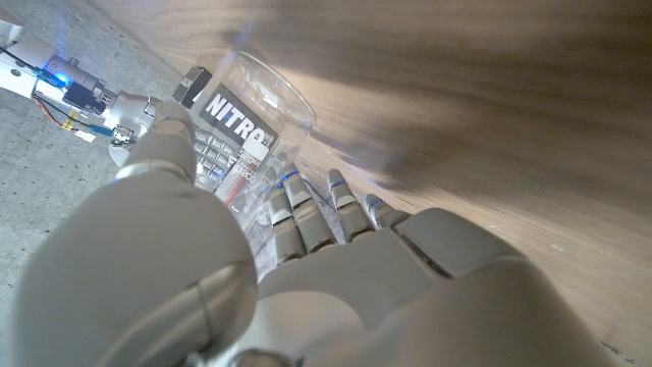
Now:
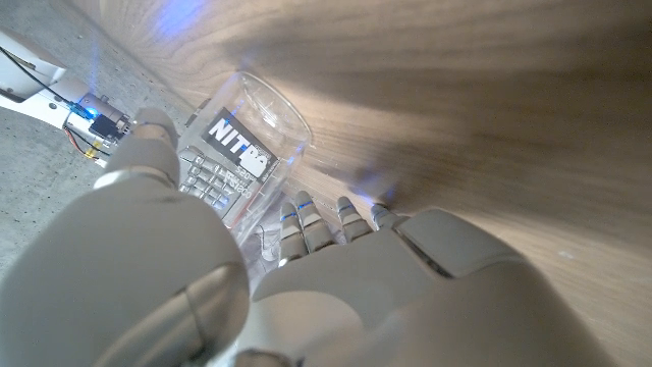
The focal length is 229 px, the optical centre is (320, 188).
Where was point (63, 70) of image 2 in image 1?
[19, 28]
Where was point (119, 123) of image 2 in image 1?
[96, 91]
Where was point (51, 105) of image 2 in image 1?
[14, 72]
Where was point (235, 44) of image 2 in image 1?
[237, 26]
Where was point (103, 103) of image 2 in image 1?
[73, 67]
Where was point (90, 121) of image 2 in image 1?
[62, 90]
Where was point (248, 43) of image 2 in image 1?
[252, 28]
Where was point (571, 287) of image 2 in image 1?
[554, 268]
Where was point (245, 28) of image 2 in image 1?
[251, 14]
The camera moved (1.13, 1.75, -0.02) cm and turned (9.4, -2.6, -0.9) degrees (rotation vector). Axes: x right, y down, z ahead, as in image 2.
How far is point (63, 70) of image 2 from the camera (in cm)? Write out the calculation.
Match in image 1: (19, 28)
Lens distortion: small, but non-square pixels can throw off triangulation
Estimated depth ≈ 32.7 cm
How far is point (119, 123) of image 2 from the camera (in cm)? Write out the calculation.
Match in image 1: (96, 91)
Lens distortion: small, but non-square pixels can throw off triangulation
Estimated depth ≈ 35.9 cm
